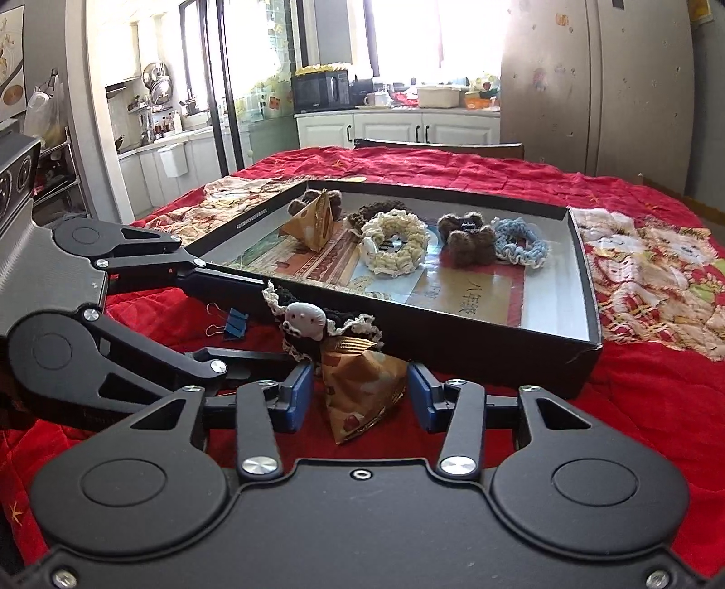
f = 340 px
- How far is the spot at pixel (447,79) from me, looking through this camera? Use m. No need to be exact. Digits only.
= 1.83
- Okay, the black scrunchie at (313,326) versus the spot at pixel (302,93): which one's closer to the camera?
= black scrunchie at (313,326)
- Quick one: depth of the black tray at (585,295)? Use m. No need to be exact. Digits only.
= 0.19
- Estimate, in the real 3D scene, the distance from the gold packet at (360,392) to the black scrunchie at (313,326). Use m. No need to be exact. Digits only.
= 0.04
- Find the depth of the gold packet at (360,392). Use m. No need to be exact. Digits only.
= 0.15
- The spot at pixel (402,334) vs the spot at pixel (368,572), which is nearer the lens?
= spot at pixel (368,572)
